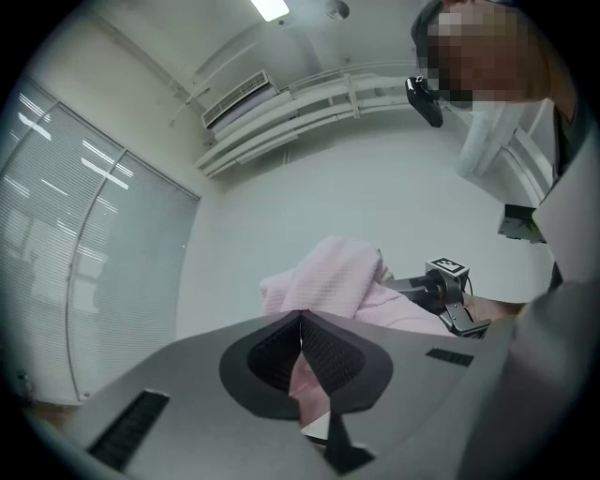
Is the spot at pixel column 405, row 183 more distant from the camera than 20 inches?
yep
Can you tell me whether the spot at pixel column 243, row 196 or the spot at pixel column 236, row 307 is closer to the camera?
Of the spot at pixel column 243, row 196 and the spot at pixel column 236, row 307, the shallower in depth is the spot at pixel column 236, row 307.
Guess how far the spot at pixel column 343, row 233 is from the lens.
From where the picture was taken, the spot at pixel column 343, row 233 is about 38.8 inches away.
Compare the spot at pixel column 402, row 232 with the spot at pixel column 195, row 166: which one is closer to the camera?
Between the spot at pixel column 402, row 232 and the spot at pixel column 195, row 166, the one closer to the camera is the spot at pixel column 402, row 232.
